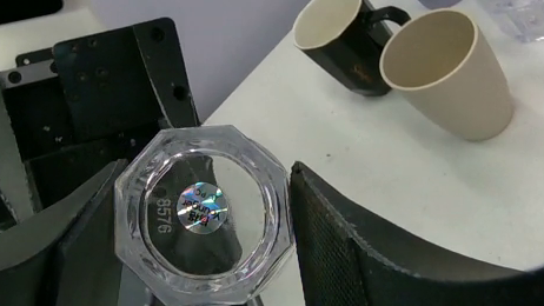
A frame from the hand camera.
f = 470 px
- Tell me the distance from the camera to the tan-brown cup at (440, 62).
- The tan-brown cup at (440, 62) sits about 40.0 cm away.
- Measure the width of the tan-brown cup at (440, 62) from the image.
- Close to 7.1 cm.
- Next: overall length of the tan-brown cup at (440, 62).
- around 11.8 cm
